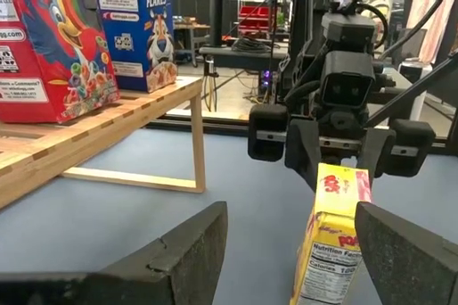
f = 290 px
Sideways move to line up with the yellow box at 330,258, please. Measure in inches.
1.3 inches to the right
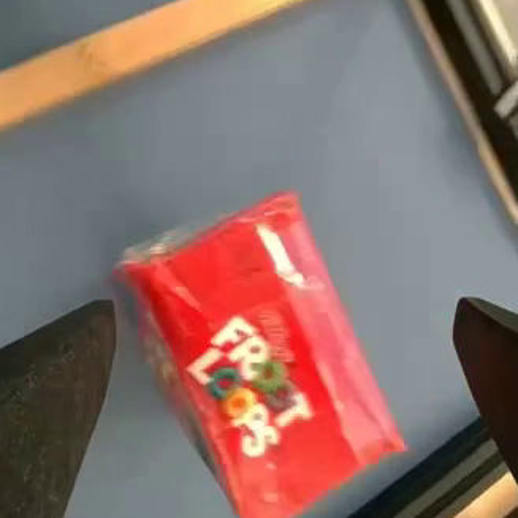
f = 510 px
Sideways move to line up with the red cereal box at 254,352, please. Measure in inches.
0.4 inches to the left
